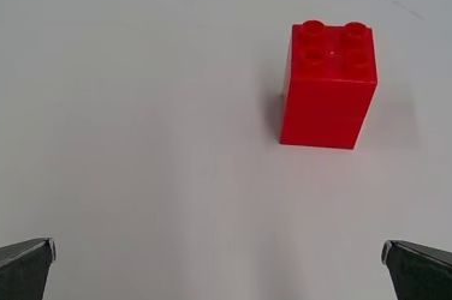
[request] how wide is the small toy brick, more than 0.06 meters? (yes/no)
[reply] No.
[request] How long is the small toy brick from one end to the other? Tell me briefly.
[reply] Probably 0.047 meters.
